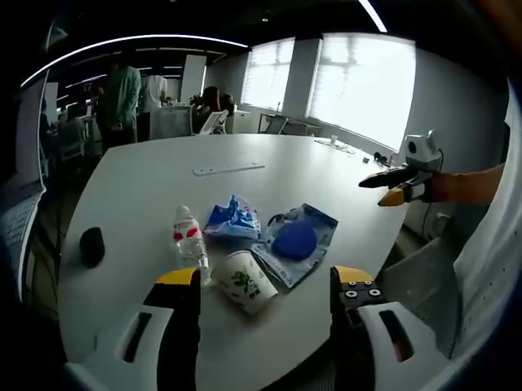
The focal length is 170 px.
The real-world width of the blue crumpled packet is close to 107 mm.
Between the blue disc and the paper cup, the one lying at greater depth is the blue disc.
The white flat strip has a depth from the camera of 639 mm.
In the real scene, the paper cup at (245,280) and the blue crumpled packet at (233,219) are separated by 127 mm, point to point.
The segment joining the white flat strip at (228,169) and the blue disc at (294,240) has a length of 409 mm.
